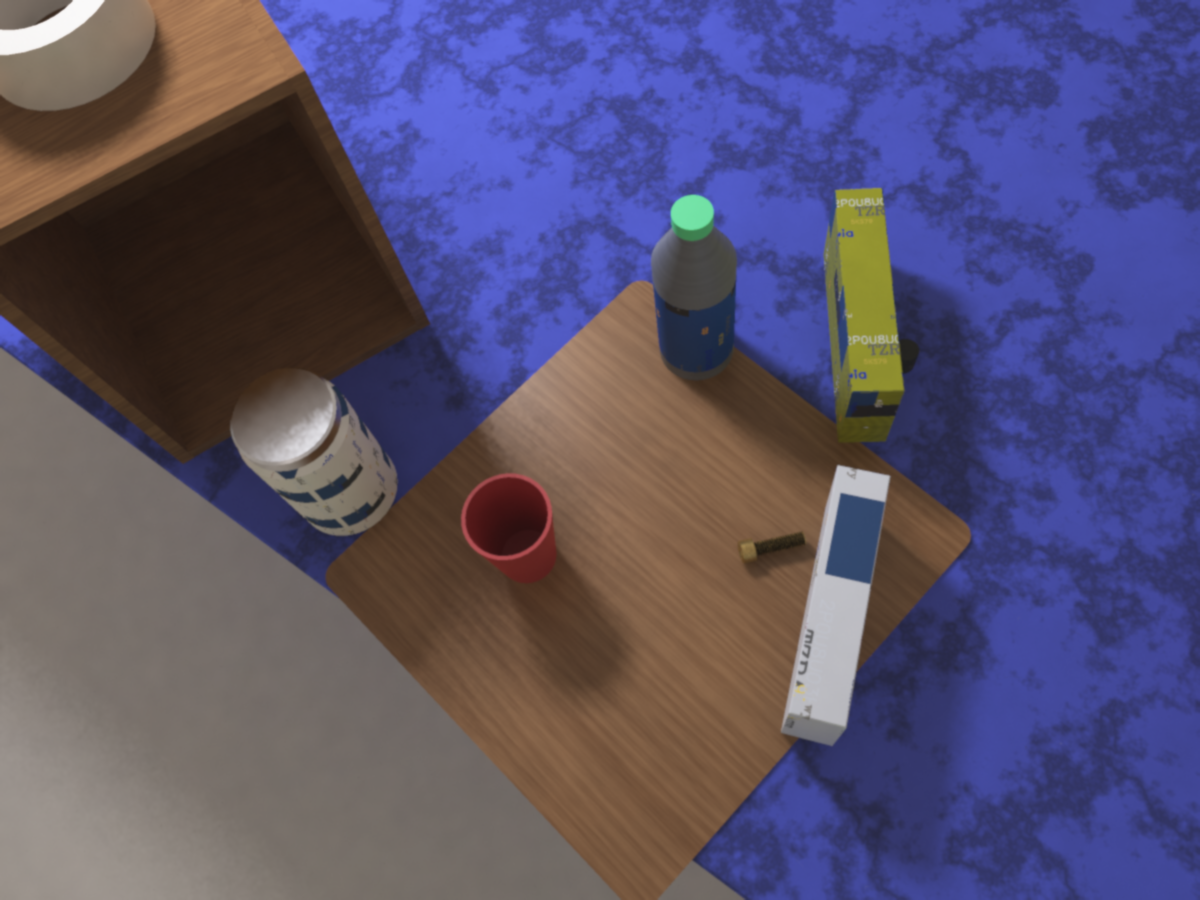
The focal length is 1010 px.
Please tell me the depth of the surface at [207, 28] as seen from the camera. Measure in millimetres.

approx. 671 millimeters

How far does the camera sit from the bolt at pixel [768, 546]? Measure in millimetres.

approx. 797 millimeters

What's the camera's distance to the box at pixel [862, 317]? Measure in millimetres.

approx. 781 millimeters

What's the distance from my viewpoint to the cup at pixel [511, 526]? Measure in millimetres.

approx. 822 millimeters

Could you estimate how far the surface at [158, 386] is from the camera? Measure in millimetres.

approx. 922 millimeters

